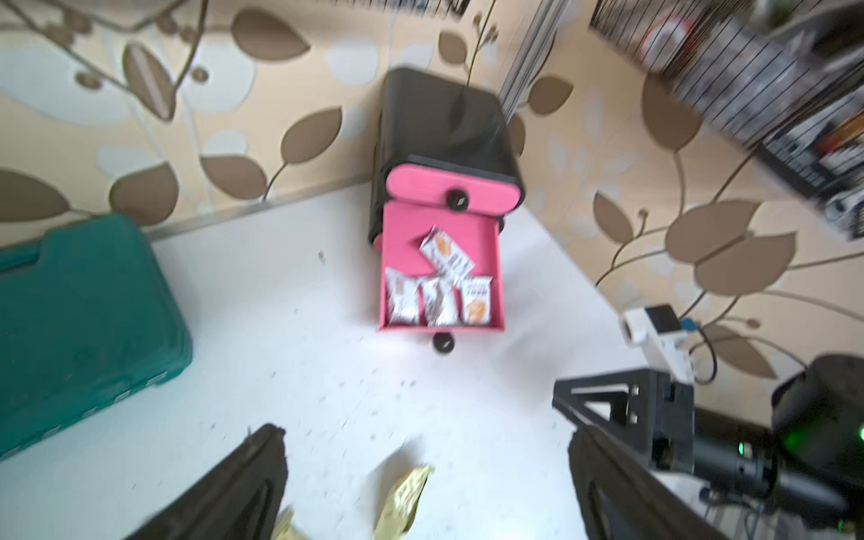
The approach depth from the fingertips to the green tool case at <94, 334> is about 165 millimeters.
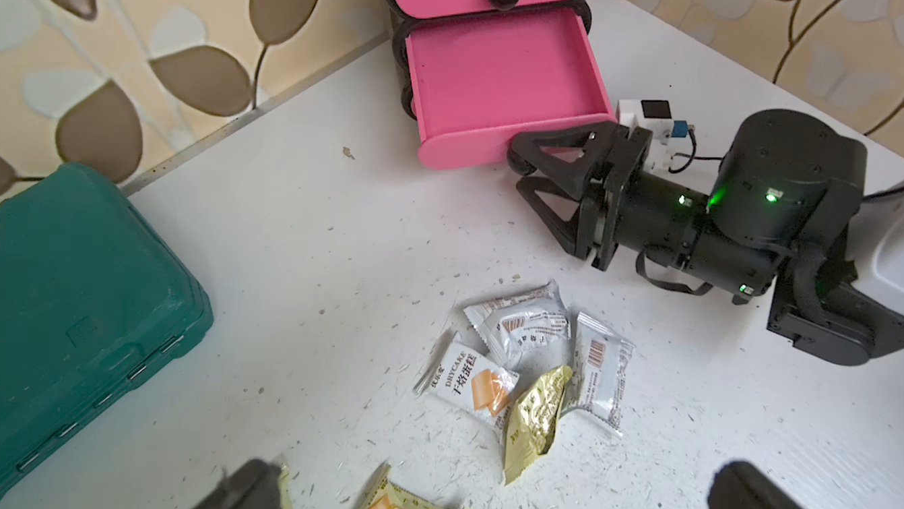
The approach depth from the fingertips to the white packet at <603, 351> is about 221 millimeters.
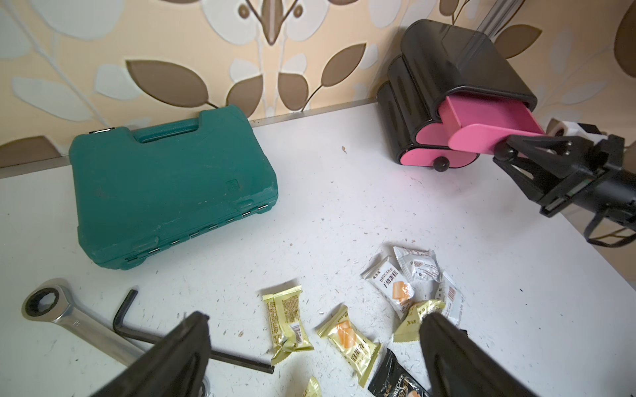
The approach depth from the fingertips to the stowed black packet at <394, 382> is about 91 millimeters.
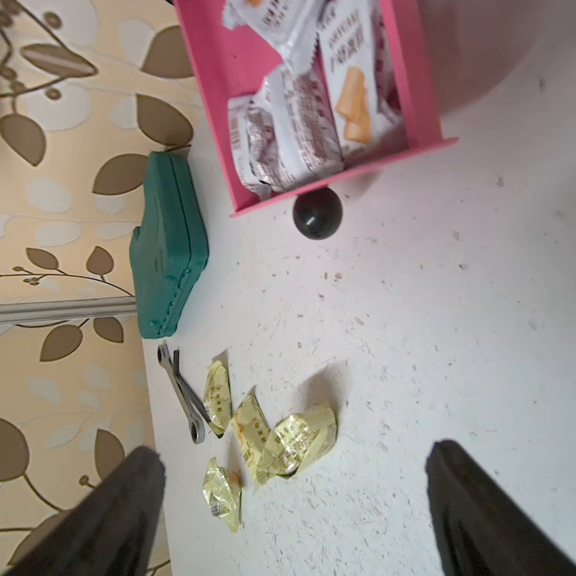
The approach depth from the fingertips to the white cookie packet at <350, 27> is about 117 millimeters.
